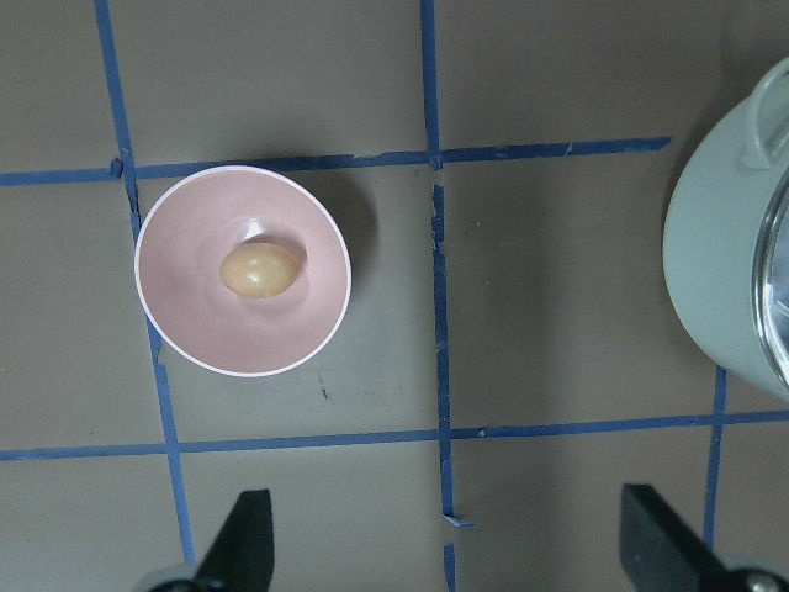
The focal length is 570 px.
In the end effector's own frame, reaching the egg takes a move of 0.115 meters to the left, 0.050 meters up and 0.269 meters forward.
